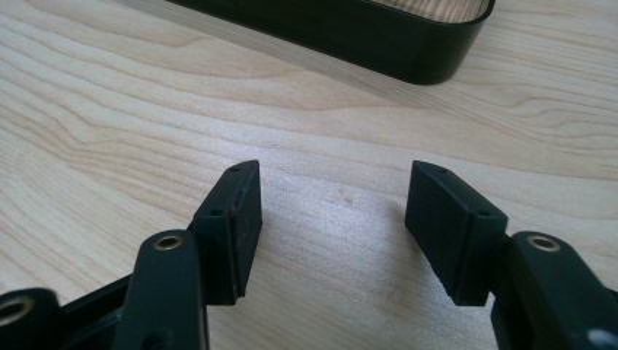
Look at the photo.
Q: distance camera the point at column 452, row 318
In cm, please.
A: approximately 9.4 centimeters
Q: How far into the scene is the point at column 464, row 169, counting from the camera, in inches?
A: approximately 4.7 inches
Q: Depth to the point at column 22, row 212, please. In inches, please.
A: approximately 4.3 inches
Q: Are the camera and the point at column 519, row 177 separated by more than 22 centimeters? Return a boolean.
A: false
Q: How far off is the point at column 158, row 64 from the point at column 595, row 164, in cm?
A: approximately 18.7 centimeters
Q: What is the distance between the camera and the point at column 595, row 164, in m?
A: approximately 0.120 meters
